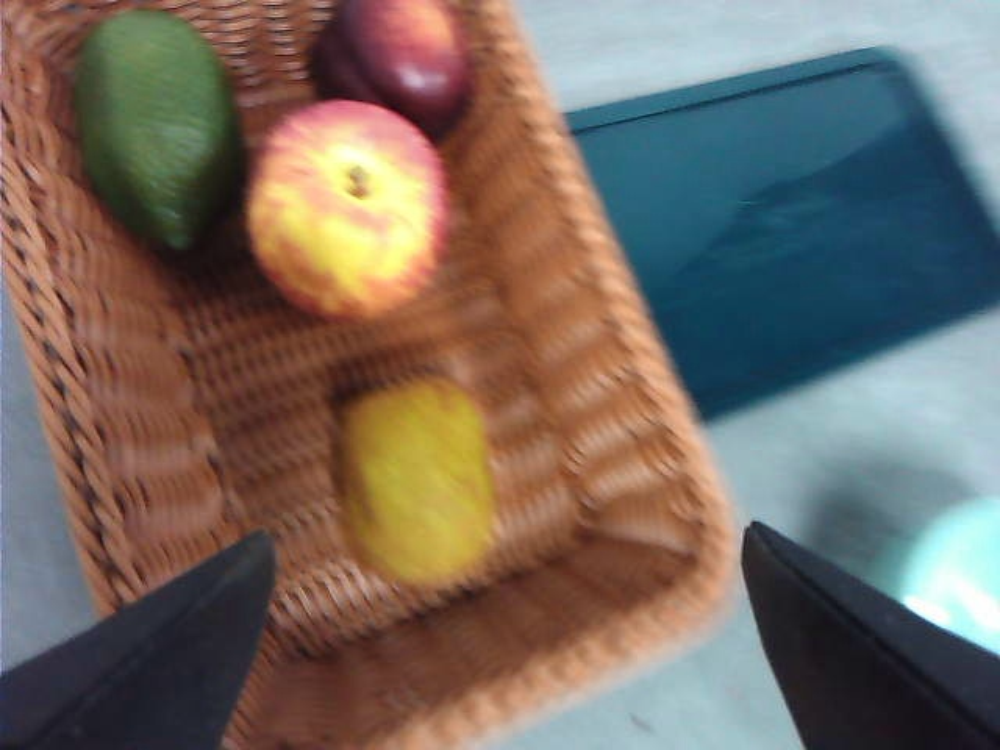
Query: Moving the gripper left: does that take it toward the dark purple fruit at x=400, y=57? Write 1 for yes and 0 for no.
Result: 1
Query: The green fruit at x=155, y=127 doesn't move. Which way, right or left, does the dark purple fruit at x=400, y=57 need to travel in the image to reach it?
Result: left
Query: In this wrist-camera shot, is the green fruit at x=155, y=127 to the right or the left of the apple?
Result: left
Query: Please indicate whether the gripper jaws are to the right or left of the small orange-brown fruit in the image.
Result: right
Query: The dark purple fruit at x=400, y=57 is the goal: which vertical direction on screen gets the apple there?
Result: up
Query: To get to the dark purple fruit at x=400, y=57, what vertical direction in the photo does the small orange-brown fruit need to move in?
Result: up
